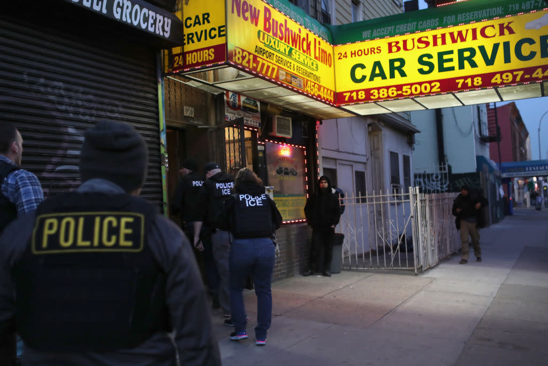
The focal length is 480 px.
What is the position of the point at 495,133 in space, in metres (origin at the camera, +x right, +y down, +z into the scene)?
(16.14, -3.58, 35.25)

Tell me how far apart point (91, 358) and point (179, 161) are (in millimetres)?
6411

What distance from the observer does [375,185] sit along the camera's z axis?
48.1 ft

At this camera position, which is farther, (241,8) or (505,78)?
(505,78)

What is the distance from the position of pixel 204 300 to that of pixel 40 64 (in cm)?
431

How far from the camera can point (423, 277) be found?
29.7ft

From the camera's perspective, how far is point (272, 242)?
17.4ft

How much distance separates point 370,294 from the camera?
758 centimetres

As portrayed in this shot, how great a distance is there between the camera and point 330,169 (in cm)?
1191

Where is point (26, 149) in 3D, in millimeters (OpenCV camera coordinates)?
(-2475, -337, 4844)

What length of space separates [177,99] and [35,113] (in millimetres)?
2539

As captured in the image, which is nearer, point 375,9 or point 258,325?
point 258,325

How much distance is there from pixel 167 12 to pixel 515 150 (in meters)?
57.4

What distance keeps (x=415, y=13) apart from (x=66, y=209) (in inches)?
327

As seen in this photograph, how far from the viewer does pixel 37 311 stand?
5.33 ft

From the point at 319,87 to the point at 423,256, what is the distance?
12.9ft

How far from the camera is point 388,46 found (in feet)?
28.8

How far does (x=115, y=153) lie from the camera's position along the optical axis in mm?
1787

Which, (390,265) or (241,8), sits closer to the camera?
(241,8)

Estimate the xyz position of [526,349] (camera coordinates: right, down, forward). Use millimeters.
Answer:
(2546, 1674, 4887)

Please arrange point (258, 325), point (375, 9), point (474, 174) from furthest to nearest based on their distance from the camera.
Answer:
1. point (474, 174)
2. point (375, 9)
3. point (258, 325)

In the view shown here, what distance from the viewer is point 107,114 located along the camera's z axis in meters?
5.73

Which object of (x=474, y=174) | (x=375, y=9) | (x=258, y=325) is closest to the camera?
(x=258, y=325)
